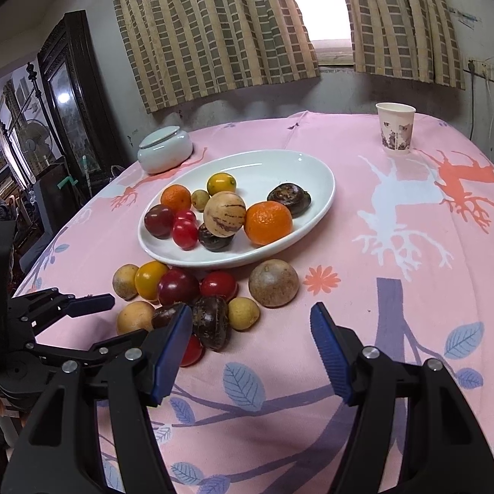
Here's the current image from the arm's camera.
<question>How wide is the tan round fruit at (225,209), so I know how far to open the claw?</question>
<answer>~3.8 cm</answer>
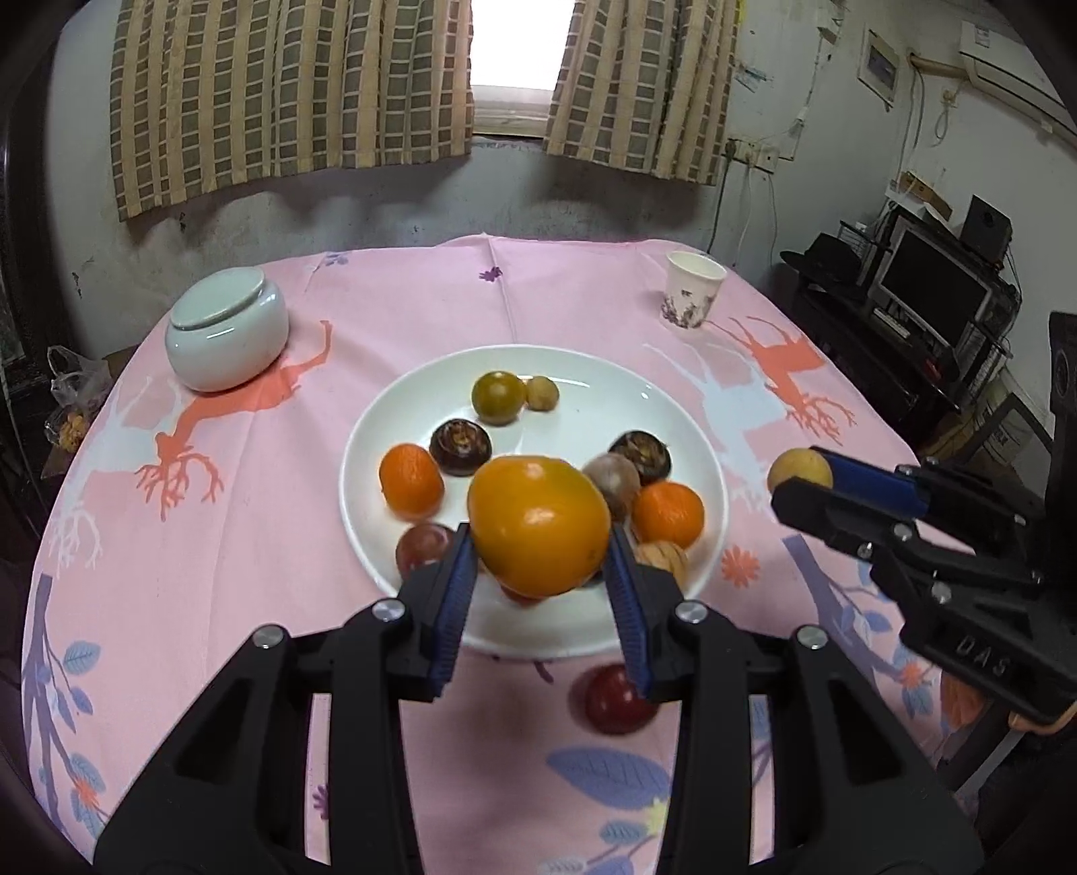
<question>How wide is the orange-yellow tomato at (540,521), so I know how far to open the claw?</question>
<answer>~3.6 cm</answer>
